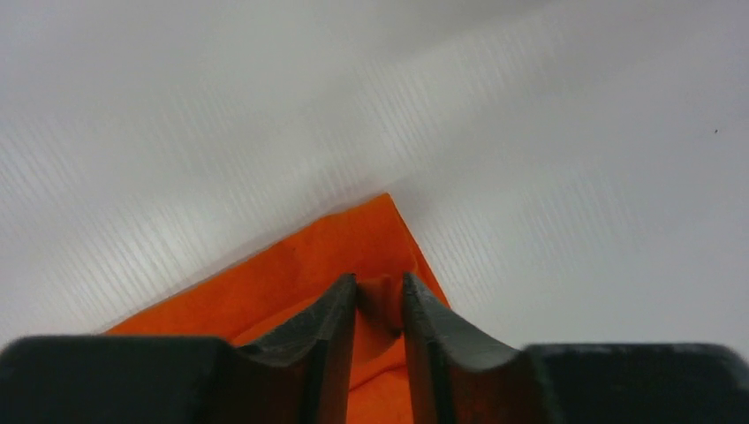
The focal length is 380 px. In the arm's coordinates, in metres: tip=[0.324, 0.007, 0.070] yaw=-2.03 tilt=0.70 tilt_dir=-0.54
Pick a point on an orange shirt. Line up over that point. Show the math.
Orange shirt: pixel (292, 275)
Where the gripper would land: (376, 281)
Error right in the image ≈ -0.040 m
Error up in the image ≈ -0.009 m
Image right, in the arm's axes = (cos(yaw), sin(yaw)) = (cos(-2.03), sin(-2.03)) = (-0.443, -0.896)
Image up, in the arm's axes = (-sin(yaw), cos(yaw)) = (0.896, -0.443)
Move = error right × image right + error up × image up = -0.040 × (-0.443, -0.896) + (-0.009) × (0.896, -0.443) = (0.010, 0.040) m
New position = tip + move = (0.324, 0.007) + (0.010, 0.040) = (0.334, 0.047) m
Length of the move = √(0.010² + 0.040²) = 0.041 m
Lined up before moving (within 0.02 m)? 0.041 ≥ 0.02, so no
